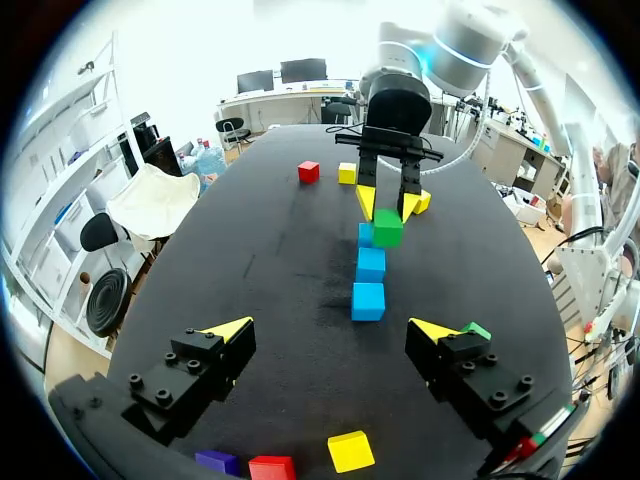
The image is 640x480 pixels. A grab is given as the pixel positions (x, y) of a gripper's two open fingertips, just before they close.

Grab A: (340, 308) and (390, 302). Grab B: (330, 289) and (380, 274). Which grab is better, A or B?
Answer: A

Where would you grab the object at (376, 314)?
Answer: [[340, 307], [389, 306]]

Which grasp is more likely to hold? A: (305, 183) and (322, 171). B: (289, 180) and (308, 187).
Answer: A

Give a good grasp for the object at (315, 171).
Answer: [[293, 172], [325, 180]]

